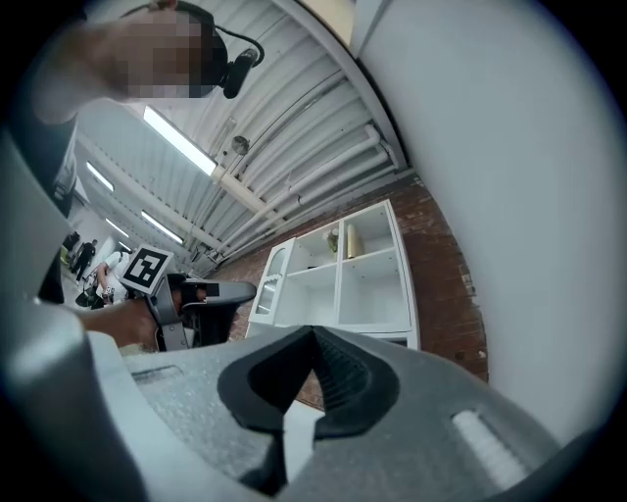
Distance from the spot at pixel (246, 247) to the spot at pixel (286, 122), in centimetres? 222.8 centimetres
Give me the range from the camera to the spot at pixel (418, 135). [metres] 0.653 metres
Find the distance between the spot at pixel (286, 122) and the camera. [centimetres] 127.0 centimetres
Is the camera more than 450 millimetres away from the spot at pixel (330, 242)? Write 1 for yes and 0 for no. 1
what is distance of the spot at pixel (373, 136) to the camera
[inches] 38.7 inches
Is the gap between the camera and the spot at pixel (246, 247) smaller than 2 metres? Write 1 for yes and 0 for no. 0
